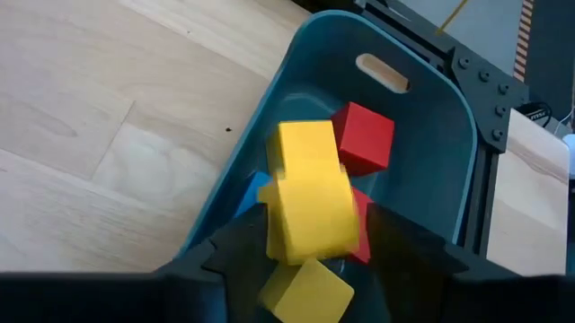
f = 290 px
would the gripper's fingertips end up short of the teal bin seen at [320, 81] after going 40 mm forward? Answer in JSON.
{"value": true}
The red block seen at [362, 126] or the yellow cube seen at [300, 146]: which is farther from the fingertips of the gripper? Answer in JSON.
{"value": "red block"}
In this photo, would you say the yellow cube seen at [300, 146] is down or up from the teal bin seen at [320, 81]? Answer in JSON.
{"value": "down"}
